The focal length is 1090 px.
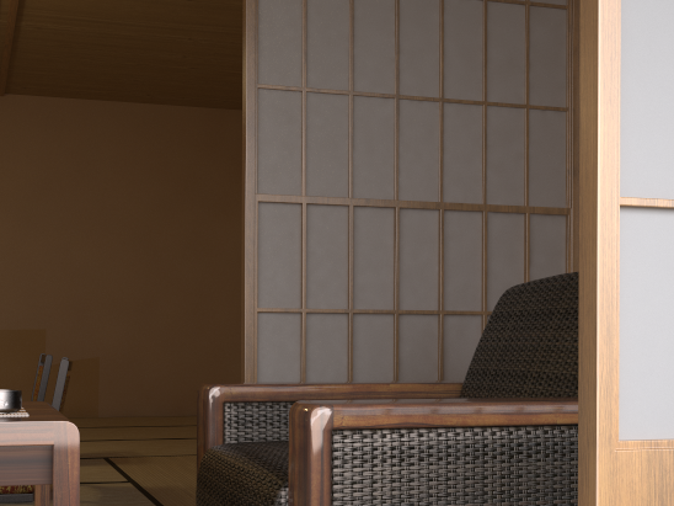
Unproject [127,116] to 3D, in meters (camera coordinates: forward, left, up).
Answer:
(8.74, 1.67, 1.08)

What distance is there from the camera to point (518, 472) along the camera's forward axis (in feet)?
5.81

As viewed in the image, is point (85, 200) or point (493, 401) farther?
point (85, 200)

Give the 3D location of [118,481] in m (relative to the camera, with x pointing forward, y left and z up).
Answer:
(4.68, 0.95, -1.00)

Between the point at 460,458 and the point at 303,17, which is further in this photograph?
the point at 303,17

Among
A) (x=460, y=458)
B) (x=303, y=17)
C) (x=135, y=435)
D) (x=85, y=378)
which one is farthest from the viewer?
(x=85, y=378)

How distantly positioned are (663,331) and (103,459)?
3175 mm

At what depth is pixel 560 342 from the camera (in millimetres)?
2199

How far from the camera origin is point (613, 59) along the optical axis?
1.30 metres

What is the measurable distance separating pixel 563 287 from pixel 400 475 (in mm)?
765

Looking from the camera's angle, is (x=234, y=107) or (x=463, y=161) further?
(x=234, y=107)

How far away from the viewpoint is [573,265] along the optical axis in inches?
125

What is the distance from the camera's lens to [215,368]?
347 inches

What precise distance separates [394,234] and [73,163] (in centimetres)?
602

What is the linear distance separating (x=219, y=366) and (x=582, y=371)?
7675 mm

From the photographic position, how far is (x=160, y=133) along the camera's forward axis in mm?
8813

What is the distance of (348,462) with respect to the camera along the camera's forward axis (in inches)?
66.1

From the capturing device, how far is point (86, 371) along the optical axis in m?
8.48

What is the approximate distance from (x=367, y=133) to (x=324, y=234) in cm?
63

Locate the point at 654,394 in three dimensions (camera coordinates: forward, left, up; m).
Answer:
(3.41, -0.99, -0.44)

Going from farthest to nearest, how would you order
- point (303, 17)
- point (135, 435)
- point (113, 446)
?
1. point (135, 435)
2. point (113, 446)
3. point (303, 17)

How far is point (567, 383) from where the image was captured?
6.91 feet

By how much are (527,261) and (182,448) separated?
3.48 meters
